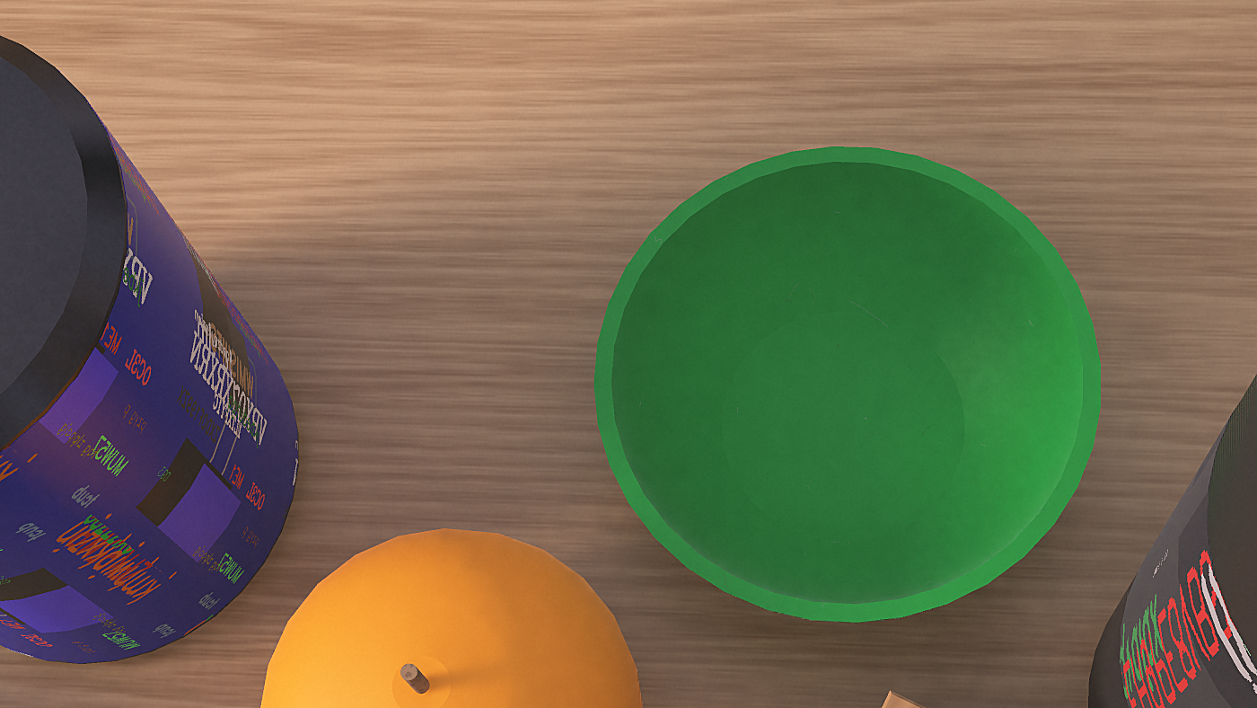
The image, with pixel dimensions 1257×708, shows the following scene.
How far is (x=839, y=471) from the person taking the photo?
0.37m

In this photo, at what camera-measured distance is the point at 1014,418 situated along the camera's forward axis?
0.36 metres

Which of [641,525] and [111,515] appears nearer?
[111,515]

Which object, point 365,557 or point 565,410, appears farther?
point 565,410

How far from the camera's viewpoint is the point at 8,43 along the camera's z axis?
0.962 feet

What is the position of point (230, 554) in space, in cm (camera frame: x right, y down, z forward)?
(-6.9, 3.5, 35.5)

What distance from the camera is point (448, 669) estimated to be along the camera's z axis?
307 mm

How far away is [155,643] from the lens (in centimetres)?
36.4

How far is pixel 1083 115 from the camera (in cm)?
39.2

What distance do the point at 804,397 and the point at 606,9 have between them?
0.09 meters

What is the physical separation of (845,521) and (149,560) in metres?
0.12

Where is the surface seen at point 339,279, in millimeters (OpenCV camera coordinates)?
(-56, -14, 394)

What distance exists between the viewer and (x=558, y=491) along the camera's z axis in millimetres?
375

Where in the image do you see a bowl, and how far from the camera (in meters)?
[848,384], 0.373 meters

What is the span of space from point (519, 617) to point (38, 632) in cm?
8.8

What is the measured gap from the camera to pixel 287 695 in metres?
0.32

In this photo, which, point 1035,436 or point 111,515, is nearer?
point 111,515

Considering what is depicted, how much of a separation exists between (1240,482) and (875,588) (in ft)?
0.42
